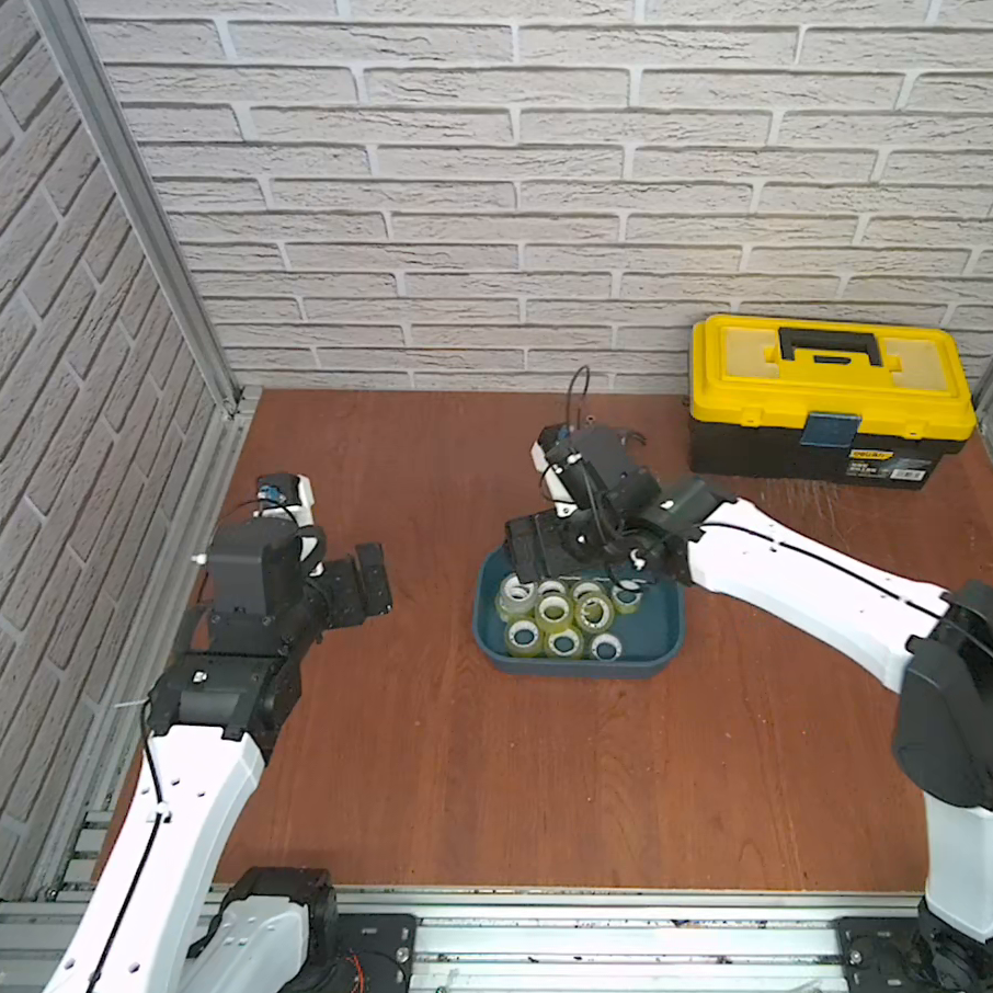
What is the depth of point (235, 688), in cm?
52.9
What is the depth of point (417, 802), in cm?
85.2
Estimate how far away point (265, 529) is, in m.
0.603
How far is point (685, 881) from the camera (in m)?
0.808
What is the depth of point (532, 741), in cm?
89.6
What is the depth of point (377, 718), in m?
0.908
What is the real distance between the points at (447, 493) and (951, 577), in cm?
68.4
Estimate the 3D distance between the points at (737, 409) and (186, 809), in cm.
75.3
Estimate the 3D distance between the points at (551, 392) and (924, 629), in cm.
82.0
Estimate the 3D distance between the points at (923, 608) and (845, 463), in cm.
59.7
